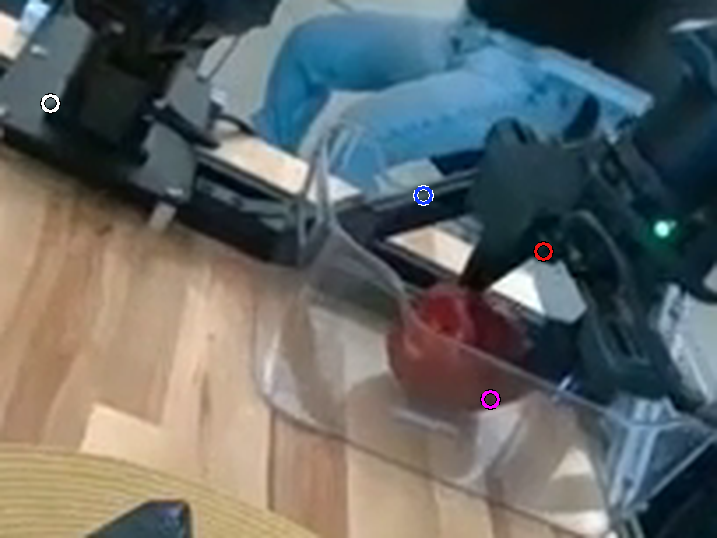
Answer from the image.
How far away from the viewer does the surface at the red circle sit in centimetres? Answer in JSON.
{"result_cm": 64.0}
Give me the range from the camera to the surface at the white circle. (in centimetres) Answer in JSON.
{"result_cm": 69.9}
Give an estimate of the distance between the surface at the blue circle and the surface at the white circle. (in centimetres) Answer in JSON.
{"result_cm": 23.3}
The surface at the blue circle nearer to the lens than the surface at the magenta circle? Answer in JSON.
{"result": false}
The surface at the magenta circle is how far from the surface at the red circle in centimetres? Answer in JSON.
{"result_cm": 8.8}
